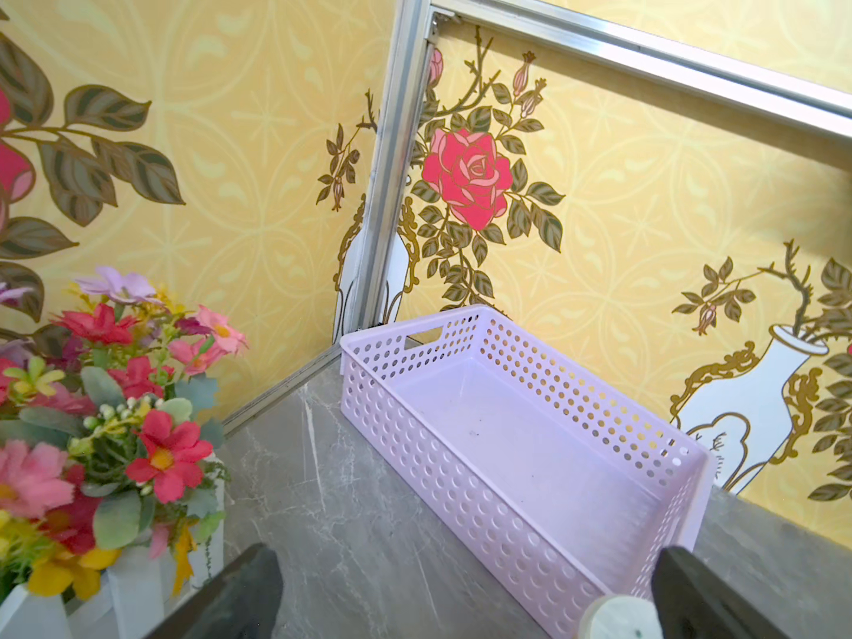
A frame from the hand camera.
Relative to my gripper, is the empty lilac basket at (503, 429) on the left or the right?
right
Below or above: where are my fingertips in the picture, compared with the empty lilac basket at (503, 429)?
below
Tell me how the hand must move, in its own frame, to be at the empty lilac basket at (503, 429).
5.4 cm right, 22.2 cm down, 32.9 cm forward
